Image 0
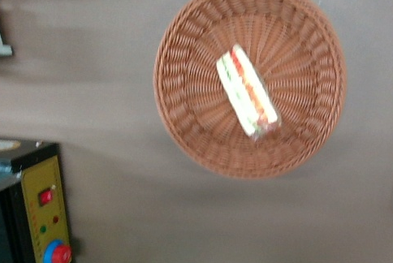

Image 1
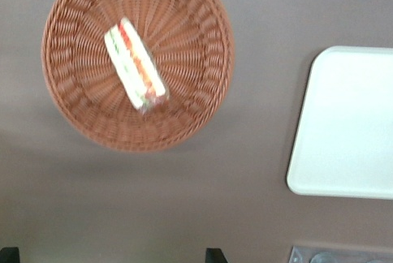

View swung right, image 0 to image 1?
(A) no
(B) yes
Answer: B
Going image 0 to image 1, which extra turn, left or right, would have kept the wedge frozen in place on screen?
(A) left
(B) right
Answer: A
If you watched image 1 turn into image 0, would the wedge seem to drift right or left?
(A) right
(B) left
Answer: A
